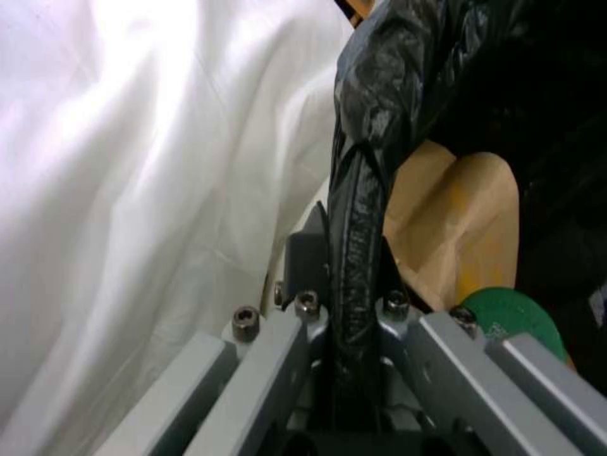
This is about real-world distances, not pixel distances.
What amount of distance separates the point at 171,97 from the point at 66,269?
7.4 cm

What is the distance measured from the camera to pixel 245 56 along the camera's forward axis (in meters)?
0.193

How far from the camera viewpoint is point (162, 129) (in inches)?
5.76

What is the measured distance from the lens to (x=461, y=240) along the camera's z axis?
146 mm

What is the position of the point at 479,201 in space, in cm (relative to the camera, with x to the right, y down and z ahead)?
(8.7, -1.0, 15.1)

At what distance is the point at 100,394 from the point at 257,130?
0.469ft

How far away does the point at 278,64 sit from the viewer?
0.732 ft

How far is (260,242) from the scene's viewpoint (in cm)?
22.7

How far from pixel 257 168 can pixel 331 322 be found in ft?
0.444

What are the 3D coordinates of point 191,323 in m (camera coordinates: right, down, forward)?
(-0.073, 0.047, 0.202)

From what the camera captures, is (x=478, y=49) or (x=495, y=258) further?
(x=495, y=258)

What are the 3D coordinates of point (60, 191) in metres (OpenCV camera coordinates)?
(-0.094, -0.011, 0.118)

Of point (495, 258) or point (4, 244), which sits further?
point (495, 258)

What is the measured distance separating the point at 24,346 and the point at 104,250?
0.036 metres

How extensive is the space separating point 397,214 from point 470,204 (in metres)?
0.034

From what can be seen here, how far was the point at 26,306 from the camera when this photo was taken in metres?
0.110

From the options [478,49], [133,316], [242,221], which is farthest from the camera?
[242,221]

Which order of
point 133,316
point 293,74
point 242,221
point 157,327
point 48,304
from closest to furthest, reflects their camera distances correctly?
point 48,304, point 133,316, point 157,327, point 242,221, point 293,74

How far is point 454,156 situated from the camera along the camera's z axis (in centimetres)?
17.0

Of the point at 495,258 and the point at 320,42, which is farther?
the point at 320,42

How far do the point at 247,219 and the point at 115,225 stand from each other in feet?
0.292

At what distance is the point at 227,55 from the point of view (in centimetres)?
18.2

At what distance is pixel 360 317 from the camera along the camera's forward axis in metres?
0.086
